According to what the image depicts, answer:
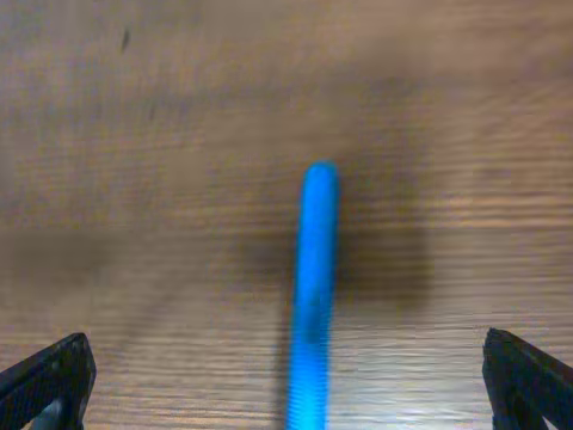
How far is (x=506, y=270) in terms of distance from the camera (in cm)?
12.7

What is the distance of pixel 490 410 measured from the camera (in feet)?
0.405

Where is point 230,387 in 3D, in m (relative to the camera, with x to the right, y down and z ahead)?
(-0.018, 0.057, 0.128)

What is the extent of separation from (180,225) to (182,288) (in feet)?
0.071

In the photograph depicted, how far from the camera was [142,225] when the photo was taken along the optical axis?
0.134 m

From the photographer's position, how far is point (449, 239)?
12.9 centimetres

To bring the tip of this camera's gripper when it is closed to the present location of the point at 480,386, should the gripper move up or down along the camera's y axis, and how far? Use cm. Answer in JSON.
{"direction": "down", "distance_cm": 2.0}

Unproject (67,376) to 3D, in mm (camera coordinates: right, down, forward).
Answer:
(-48, 36, 84)

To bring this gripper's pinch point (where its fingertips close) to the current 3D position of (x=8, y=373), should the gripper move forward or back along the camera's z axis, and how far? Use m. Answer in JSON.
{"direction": "back", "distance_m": 0.024}

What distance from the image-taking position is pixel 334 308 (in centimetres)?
12.8

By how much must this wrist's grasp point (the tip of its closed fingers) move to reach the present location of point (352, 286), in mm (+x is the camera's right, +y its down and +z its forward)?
(24, -11, 34)

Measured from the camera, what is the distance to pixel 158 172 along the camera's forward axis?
5.32 inches

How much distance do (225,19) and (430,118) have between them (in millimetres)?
81

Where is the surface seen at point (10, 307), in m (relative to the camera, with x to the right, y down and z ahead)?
(-0.098, 0.033, 0.134)

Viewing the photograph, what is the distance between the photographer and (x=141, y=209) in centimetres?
13.5

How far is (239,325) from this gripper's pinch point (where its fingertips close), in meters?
0.038

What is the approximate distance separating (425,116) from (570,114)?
0.047 meters

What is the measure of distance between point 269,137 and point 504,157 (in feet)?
0.260

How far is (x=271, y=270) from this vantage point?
0.131m

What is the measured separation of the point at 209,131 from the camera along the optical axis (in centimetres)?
13.5

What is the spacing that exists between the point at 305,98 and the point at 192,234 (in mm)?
61

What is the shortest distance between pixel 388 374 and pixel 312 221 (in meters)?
0.056
